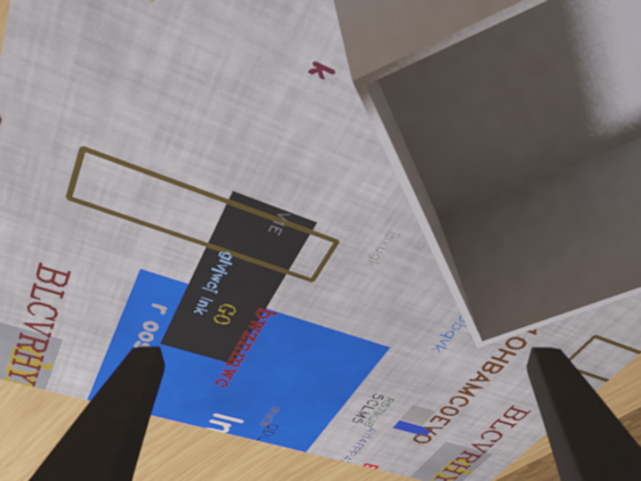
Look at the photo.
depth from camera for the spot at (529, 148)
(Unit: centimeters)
28.7 centimeters
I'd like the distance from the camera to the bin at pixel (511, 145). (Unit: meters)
0.285 meters
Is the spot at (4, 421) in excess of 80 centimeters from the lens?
no
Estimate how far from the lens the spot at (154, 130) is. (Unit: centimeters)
27.5 centimeters
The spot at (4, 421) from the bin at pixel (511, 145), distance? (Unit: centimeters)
36.9 centimeters
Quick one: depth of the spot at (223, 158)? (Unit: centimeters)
28.6 centimeters
